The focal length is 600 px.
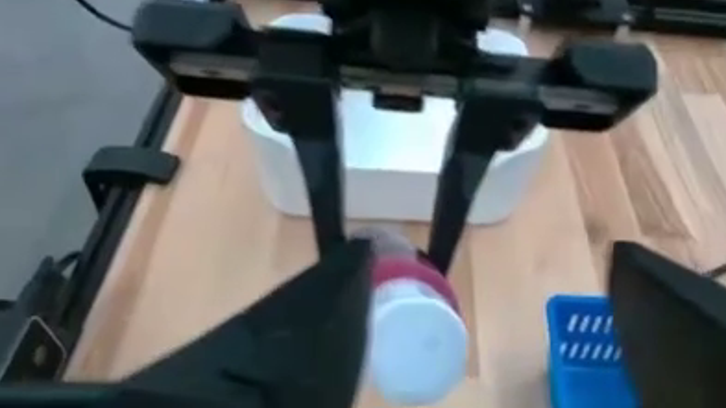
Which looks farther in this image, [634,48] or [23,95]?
[23,95]

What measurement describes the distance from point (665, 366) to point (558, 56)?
0.489 feet

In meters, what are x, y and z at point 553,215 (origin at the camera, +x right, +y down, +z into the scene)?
(0.144, 0.009, 0.442)

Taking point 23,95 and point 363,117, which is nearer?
point 363,117

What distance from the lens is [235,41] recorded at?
8.35 inches

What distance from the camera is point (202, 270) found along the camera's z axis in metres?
0.404

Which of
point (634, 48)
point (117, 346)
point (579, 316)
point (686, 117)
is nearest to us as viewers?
point (634, 48)

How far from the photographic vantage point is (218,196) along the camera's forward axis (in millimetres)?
446

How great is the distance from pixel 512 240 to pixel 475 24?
24.9 cm

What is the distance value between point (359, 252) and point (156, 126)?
0.429 m

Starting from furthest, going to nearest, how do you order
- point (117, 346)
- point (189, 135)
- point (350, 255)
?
1. point (189, 135)
2. point (117, 346)
3. point (350, 255)

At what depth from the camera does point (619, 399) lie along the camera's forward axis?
0.347 m

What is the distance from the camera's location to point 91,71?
1.947m

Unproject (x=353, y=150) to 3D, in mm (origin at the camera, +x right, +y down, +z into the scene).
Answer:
(-6, -43, 477)

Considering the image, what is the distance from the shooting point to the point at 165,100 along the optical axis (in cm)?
51.2

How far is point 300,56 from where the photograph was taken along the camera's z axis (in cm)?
20.6

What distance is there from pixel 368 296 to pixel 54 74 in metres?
2.091

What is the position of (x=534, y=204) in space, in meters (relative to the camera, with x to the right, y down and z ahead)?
(0.132, 0.000, 0.448)

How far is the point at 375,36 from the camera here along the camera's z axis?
205mm

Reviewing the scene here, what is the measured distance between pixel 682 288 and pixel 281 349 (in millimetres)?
54

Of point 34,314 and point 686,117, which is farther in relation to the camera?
point 686,117

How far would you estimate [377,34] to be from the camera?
204 mm

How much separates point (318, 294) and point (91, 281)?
35.4 cm
